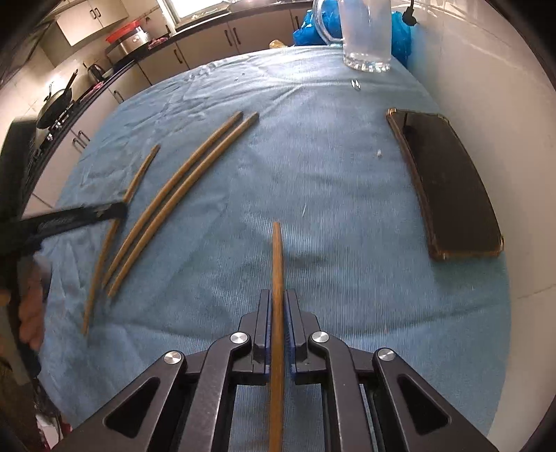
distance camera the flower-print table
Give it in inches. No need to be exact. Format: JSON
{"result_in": null}

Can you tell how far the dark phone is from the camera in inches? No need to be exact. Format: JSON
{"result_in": 5}

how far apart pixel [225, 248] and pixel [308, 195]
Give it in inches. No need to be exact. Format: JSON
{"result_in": 3}

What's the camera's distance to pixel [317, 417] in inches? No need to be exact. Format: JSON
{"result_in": 4}

